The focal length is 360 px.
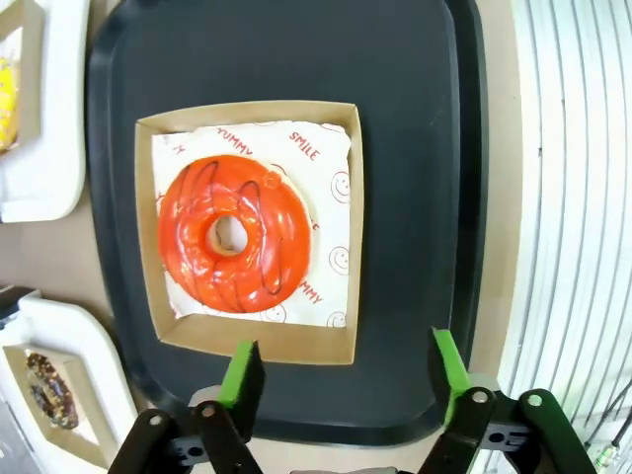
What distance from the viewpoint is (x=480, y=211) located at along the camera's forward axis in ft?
0.627

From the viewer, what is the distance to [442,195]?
0.664ft

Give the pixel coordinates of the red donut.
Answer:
[234,234]

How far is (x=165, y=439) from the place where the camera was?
9.0cm

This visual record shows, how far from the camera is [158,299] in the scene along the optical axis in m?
0.220

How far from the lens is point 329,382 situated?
0.803 feet

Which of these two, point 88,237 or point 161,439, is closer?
point 161,439

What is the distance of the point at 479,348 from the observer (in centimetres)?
21.9

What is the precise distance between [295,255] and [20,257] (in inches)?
12.38

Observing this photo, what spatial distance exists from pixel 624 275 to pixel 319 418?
0.982 meters

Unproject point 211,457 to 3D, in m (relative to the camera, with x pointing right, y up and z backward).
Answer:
(-0.027, -0.055, -0.078)

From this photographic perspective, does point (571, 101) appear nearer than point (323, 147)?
No

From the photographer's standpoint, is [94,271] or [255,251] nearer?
[255,251]

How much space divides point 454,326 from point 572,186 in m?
0.762

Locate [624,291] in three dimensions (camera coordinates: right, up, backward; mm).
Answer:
(878, -141, -737)

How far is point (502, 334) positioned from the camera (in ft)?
0.706

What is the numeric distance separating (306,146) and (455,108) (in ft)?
0.299

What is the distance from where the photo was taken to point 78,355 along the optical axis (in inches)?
11.26
